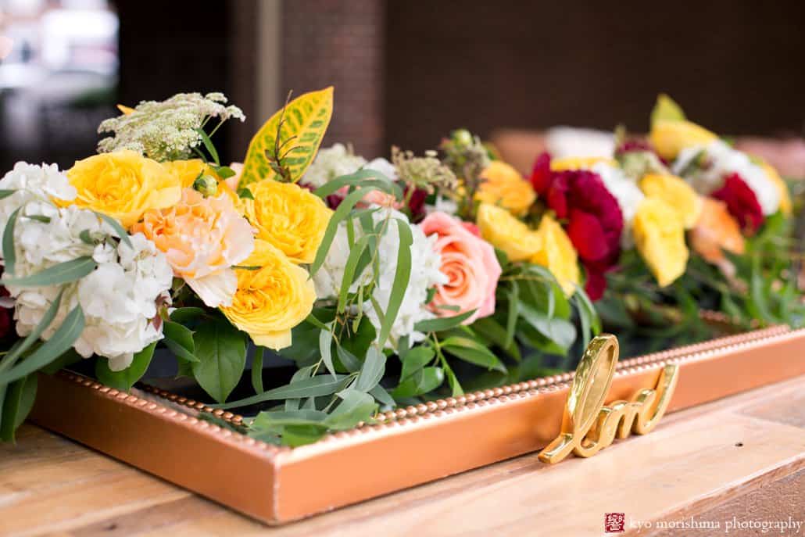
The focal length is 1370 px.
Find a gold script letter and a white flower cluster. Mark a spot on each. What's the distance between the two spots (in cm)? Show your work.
Gold script letter: at (600, 418), depth ≈ 89.6 cm
White flower cluster: at (166, 125), depth ≈ 86.1 cm
Difference in the image plane ≈ 33.7 cm
Depth difference = 89.6 − 86.1 = 3.5 cm
Distance = √(difference in the image plane² + depth difference²) = √(33.7² + 3.5²) = 33.9 cm
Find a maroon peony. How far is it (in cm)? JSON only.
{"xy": [583, 217], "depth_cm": 112.3}
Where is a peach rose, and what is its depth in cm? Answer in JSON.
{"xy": [202, 243], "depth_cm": 83.1}
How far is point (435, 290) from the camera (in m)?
0.978
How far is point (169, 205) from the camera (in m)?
0.832
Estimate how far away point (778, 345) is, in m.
1.101
